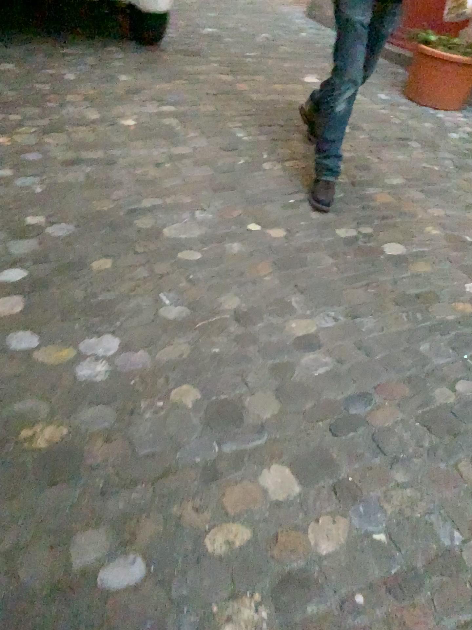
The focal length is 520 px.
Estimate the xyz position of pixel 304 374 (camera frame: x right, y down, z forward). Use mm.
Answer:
(207, 195, 1546)

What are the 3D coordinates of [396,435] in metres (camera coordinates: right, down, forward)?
(0.44, 0.35, 1.41)

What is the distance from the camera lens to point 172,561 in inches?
42.4

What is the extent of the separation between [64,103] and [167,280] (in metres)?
1.66

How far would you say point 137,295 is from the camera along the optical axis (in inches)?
67.1

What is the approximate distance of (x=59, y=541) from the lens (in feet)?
3.53

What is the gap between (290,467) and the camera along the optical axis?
4.23 ft

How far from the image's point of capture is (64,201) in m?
2.08

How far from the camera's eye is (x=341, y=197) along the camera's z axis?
2.46m

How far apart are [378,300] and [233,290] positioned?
0.53 m

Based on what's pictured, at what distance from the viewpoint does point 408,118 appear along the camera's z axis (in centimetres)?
348

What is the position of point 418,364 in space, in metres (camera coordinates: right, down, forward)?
(0.58, 0.18, 1.64)

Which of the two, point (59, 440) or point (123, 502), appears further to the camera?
point (59, 440)

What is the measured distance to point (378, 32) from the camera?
7.27 feet

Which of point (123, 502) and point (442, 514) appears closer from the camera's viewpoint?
point (123, 502)

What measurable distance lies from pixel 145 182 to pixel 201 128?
2.44ft

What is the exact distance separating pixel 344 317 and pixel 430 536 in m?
0.76

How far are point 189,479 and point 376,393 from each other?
62 centimetres

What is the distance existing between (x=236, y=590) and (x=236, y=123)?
253 centimetres

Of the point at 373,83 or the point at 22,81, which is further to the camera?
the point at 373,83

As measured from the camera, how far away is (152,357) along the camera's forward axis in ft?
4.95

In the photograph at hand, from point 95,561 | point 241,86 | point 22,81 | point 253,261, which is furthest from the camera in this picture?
point 241,86

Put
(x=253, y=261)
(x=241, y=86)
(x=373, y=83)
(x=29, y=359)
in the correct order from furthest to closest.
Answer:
1. (x=373, y=83)
2. (x=241, y=86)
3. (x=253, y=261)
4. (x=29, y=359)
